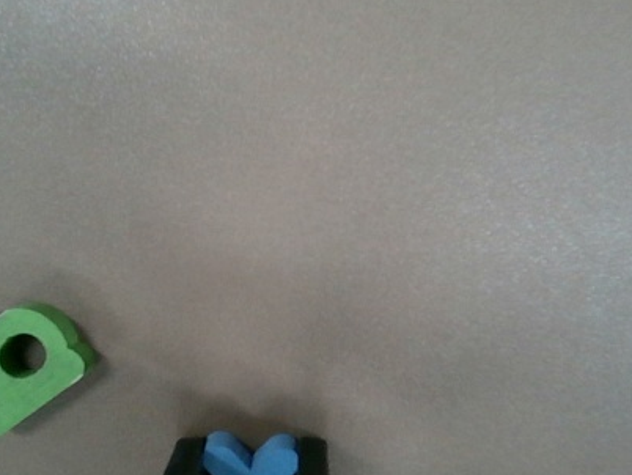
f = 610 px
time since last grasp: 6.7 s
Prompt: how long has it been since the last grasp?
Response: 6.7 seconds

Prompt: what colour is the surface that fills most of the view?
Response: it's a greyish brown.

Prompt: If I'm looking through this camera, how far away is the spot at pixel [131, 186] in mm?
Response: ~144 mm

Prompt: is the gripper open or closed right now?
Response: it looks closed, with the two rounded blue parts touching in the middle.

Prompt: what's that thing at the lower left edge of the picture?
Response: it's a flat green piece with rounded edges and a round hole in it.

